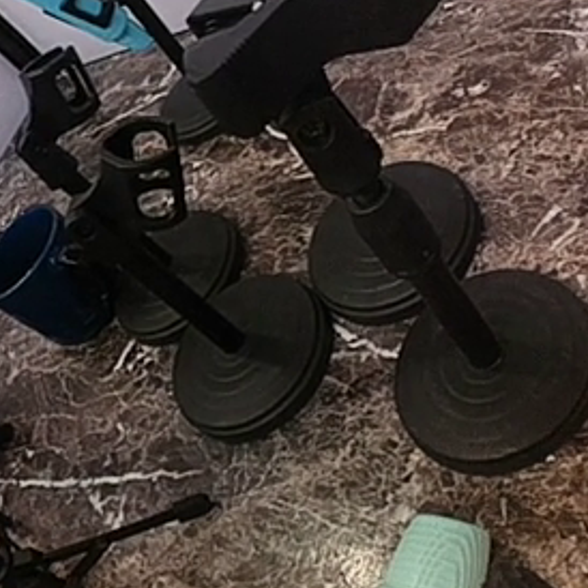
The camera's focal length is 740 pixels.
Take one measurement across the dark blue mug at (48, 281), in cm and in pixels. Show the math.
Physical size ≈ 11.7 cm
Opposite edges: (0, 233), (99, 332)
Size in the image = √((99 − 0)² + (332 − 233)²) = 140 px
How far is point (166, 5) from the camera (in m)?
0.827
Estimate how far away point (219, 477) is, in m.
0.421
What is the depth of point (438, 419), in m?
0.336
